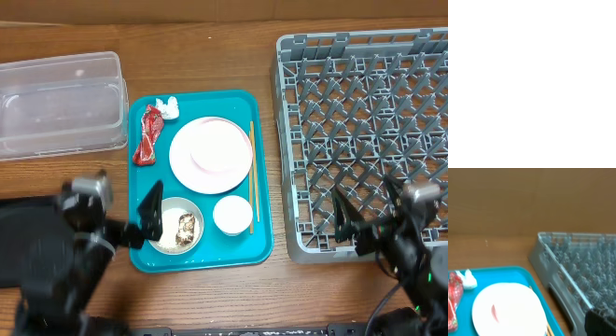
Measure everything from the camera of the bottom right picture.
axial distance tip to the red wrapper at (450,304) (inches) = 8
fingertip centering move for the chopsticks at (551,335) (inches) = 4 to the right, 11 down
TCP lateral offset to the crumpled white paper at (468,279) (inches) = 4 to the left
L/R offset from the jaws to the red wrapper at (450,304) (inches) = 5 to the left
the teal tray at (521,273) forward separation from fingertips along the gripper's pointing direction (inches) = 15
